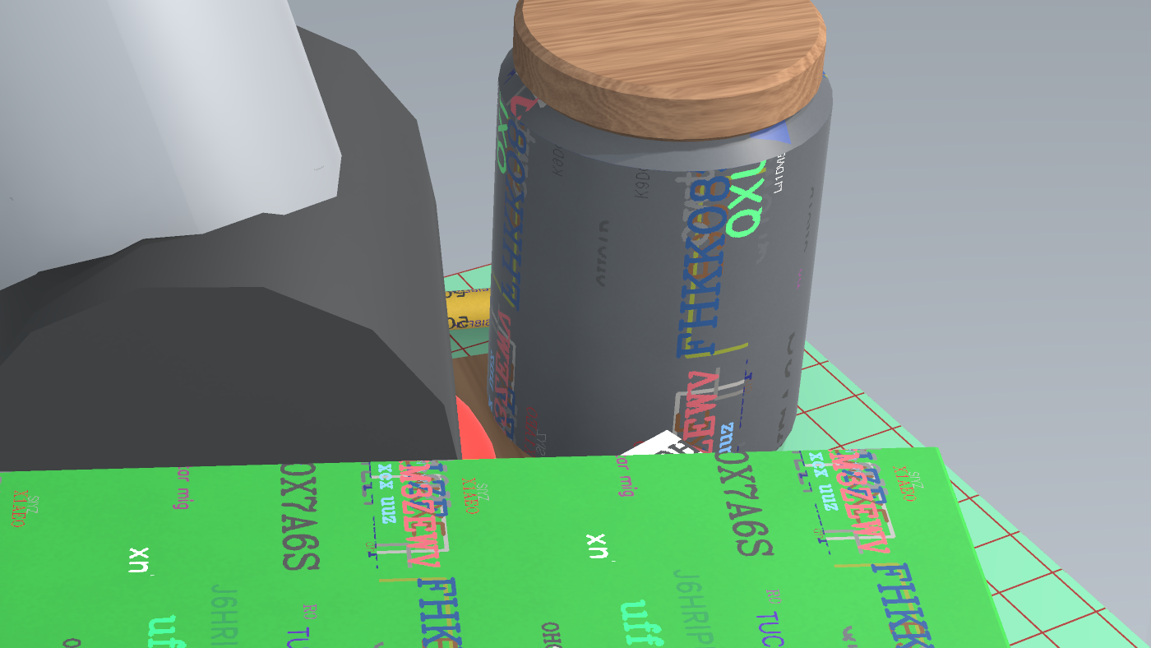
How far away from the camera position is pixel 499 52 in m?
2.820

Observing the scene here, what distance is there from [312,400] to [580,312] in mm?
218

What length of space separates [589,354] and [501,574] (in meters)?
0.312

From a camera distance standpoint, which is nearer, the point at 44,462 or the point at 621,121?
the point at 44,462

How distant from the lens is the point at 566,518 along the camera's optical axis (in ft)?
1.274

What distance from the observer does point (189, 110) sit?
45.8cm

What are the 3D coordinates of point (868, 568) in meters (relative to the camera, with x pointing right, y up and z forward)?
(0.042, -0.035, 0.382)

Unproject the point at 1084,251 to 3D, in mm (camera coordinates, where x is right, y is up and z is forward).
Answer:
(482, 69, 2552)

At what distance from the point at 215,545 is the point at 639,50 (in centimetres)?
30.5

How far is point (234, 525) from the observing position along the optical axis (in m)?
0.383

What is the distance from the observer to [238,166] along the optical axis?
0.468 meters

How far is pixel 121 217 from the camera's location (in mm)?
462

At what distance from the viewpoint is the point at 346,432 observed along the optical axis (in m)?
0.474

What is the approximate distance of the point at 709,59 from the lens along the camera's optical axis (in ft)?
2.160

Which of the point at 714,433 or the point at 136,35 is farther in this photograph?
the point at 714,433

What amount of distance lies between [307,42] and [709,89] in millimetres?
140

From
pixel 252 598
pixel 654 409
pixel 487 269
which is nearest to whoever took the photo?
pixel 252 598

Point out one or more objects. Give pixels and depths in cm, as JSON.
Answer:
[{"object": "jar", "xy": [655, 222], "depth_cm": 66.1}]
